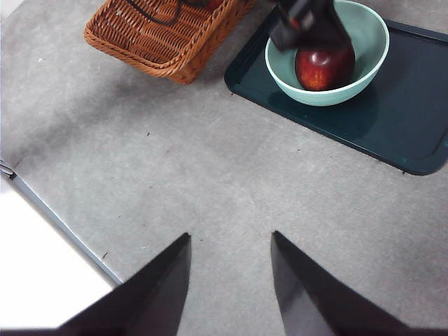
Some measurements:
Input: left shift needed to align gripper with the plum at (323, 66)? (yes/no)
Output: No.
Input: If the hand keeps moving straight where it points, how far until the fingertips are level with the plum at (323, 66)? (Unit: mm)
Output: 226 mm.
